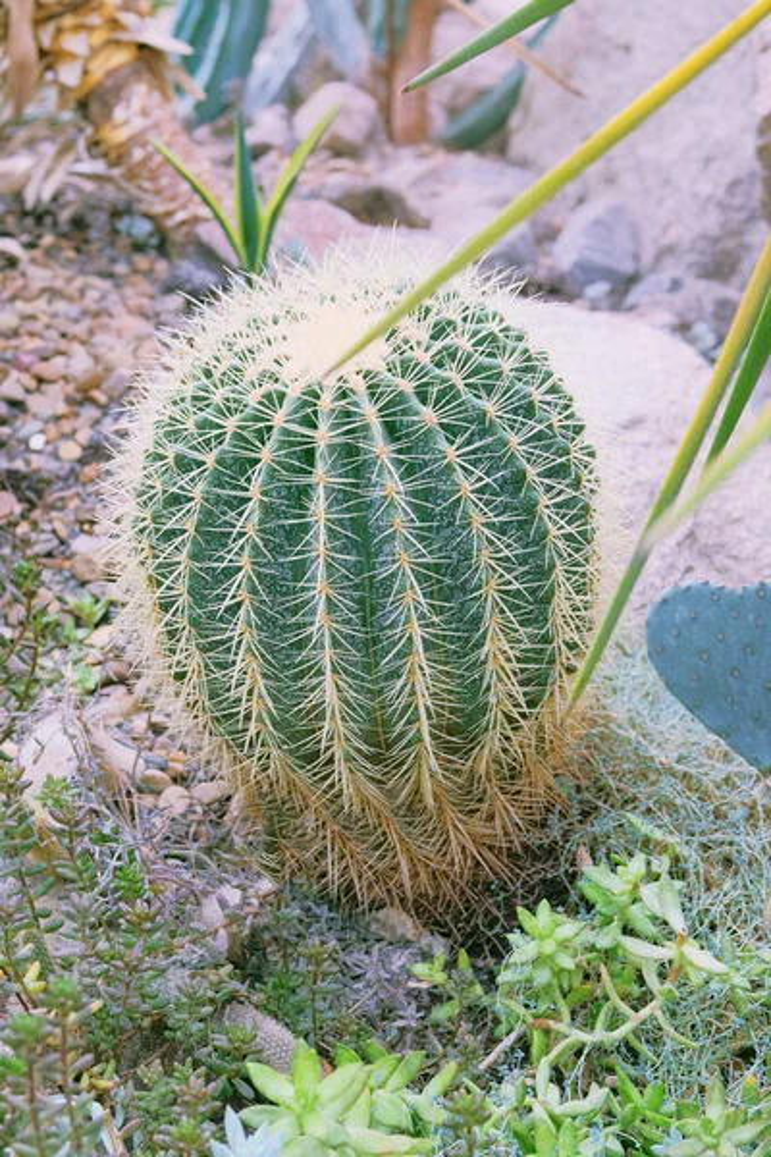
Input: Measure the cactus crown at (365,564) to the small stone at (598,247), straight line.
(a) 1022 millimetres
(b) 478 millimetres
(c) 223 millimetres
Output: a
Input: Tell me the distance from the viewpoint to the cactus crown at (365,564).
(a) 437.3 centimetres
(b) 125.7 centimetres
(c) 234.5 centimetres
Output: b
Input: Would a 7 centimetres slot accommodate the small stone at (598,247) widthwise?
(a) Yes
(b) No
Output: b
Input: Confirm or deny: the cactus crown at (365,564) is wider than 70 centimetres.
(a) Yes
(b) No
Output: b
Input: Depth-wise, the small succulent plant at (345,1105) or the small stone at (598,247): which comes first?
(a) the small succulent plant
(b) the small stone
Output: a
